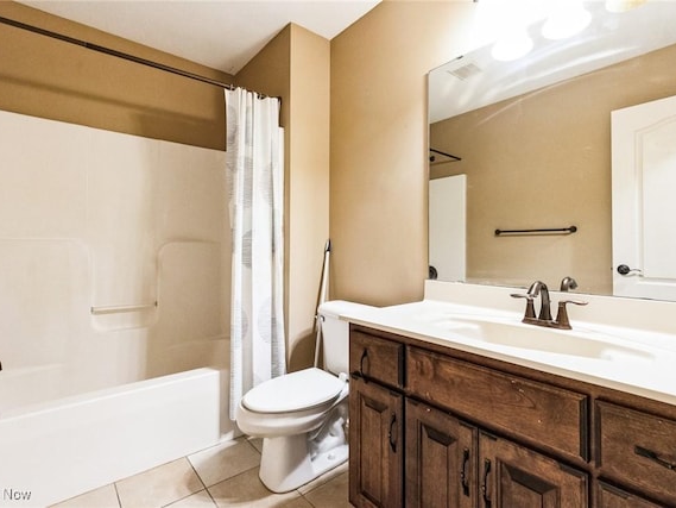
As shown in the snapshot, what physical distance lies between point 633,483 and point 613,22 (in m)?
1.39

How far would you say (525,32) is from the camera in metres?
1.35

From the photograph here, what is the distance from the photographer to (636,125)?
43.4 inches

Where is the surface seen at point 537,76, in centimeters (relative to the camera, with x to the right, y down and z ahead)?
(78, -69, 133)

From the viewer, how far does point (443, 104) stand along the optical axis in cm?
161

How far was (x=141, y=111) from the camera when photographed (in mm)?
2420

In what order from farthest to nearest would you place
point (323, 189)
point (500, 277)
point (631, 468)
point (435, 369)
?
1. point (323, 189)
2. point (500, 277)
3. point (435, 369)
4. point (631, 468)

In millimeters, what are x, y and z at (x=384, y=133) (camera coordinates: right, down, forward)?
(252, -649, 1857)

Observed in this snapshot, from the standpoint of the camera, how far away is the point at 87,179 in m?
2.10

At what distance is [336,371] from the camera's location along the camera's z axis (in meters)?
1.82

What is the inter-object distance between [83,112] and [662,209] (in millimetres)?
2982

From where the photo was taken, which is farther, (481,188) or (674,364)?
(481,188)

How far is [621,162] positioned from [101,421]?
227 cm

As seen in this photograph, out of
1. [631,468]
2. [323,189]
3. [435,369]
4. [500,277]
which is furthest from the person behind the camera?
[323,189]

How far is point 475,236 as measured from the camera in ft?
4.99

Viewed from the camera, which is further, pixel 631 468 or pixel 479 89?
pixel 479 89

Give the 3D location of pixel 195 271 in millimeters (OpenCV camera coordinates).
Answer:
(-1017, 127, 2480)

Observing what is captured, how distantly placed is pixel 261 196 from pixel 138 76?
1.39m

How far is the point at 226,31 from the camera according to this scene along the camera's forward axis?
218cm

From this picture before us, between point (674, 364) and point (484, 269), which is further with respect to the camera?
point (484, 269)

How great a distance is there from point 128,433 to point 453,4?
8.07ft

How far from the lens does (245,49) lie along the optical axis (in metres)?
2.38

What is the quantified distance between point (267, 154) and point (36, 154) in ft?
4.22
